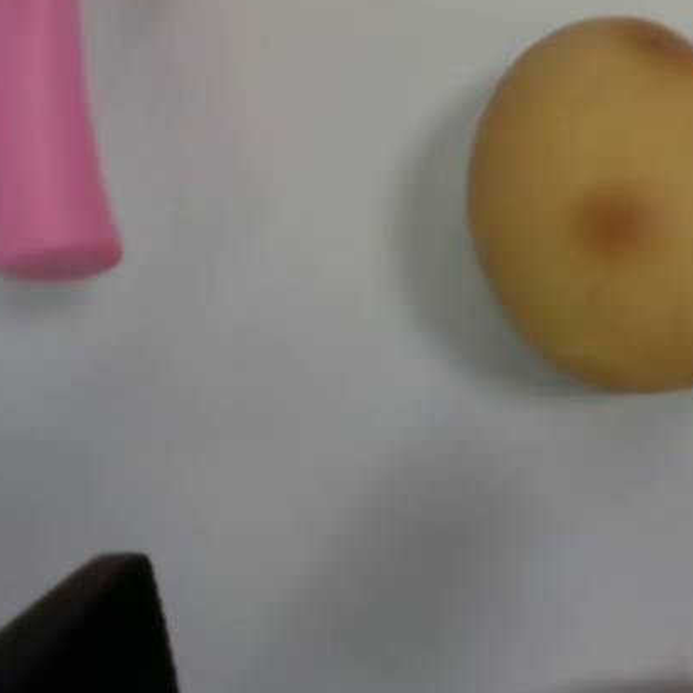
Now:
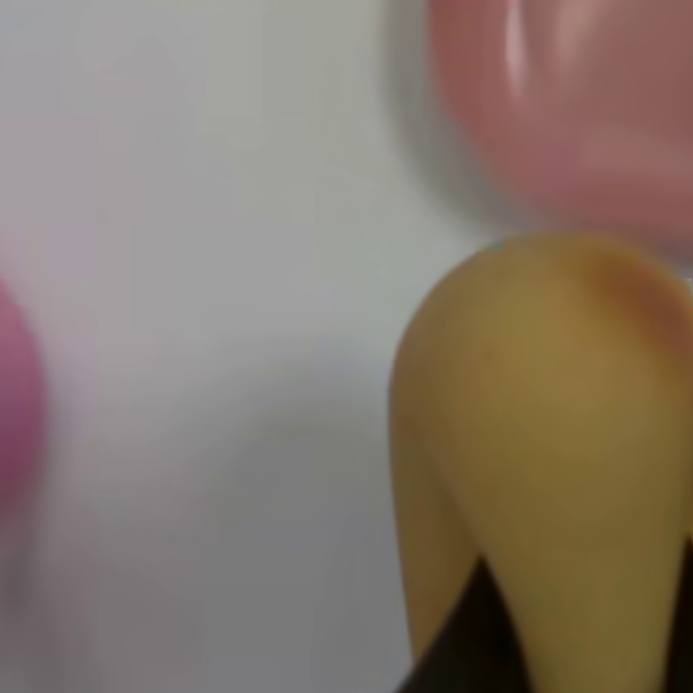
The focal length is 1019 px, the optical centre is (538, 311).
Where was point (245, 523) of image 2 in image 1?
out of view
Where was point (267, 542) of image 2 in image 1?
out of view
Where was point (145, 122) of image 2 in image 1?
out of view
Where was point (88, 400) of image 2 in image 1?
out of view
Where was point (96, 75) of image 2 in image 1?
out of view
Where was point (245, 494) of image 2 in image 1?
out of view
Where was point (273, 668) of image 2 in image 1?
[441, 143]
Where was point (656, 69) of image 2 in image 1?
out of view
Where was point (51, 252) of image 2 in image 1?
out of view
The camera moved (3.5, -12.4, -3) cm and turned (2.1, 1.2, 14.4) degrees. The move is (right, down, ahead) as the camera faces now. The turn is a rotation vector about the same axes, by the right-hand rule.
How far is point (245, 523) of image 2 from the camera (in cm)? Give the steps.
Same point in image 1: out of view, so can't triangulate
Estimated depth ≈ 28.1 cm
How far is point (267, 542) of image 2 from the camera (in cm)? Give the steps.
Same point in image 1: out of view, so can't triangulate
Estimated depth ≈ 28.0 cm
